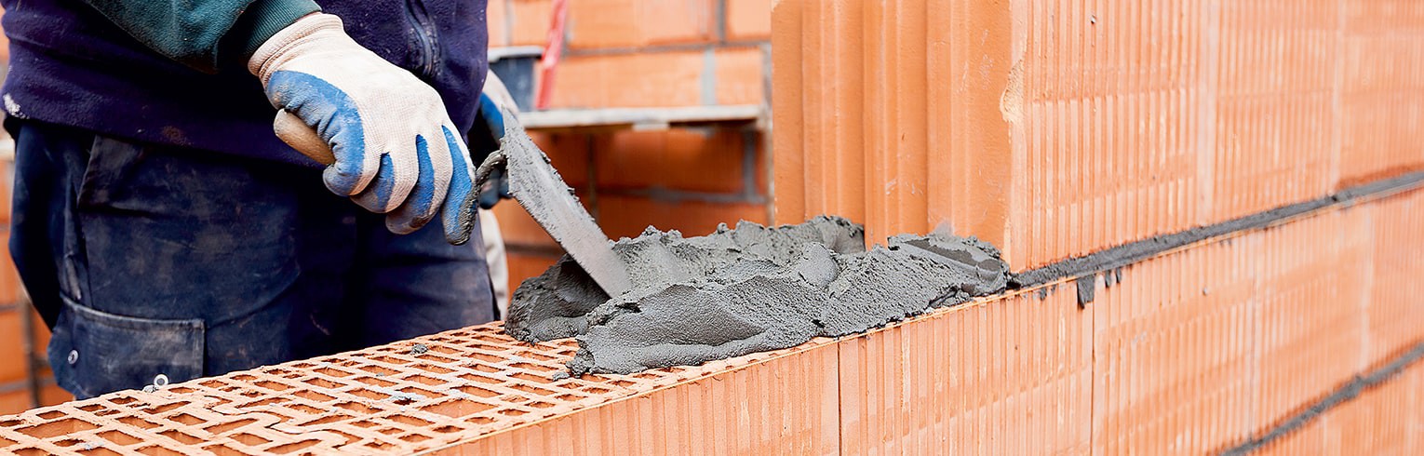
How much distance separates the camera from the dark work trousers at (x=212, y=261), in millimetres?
The dark work trousers at (x=212, y=261) is at a depth of 1225 mm.
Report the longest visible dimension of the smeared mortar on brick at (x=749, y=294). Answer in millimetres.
At full length, the smeared mortar on brick at (x=749, y=294) measures close to 335 mm.
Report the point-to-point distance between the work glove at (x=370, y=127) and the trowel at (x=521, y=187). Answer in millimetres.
Taking depth into account, the work glove at (x=370, y=127) and the trowel at (x=521, y=187) are 130 mm apart.
